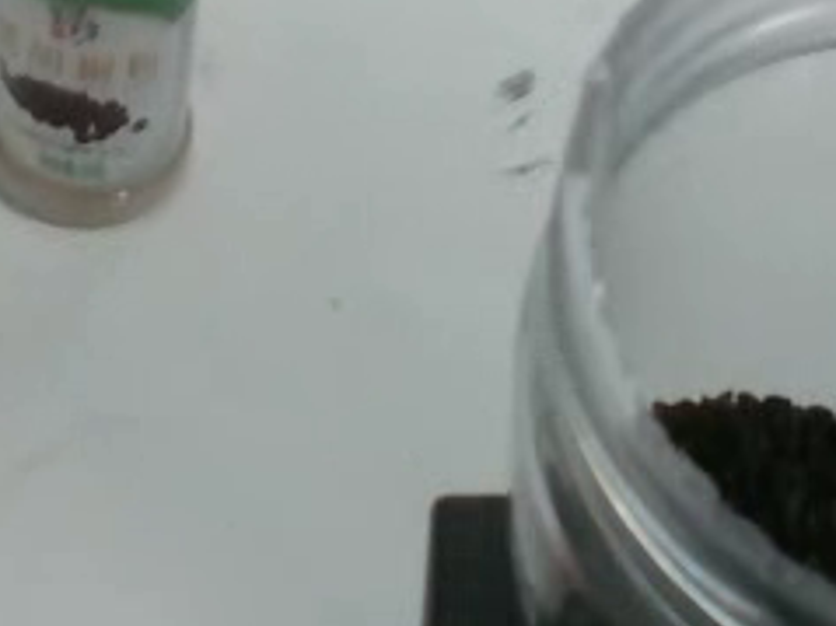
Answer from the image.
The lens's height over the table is 13.0 inches.
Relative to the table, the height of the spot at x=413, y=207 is 0.0 inches.
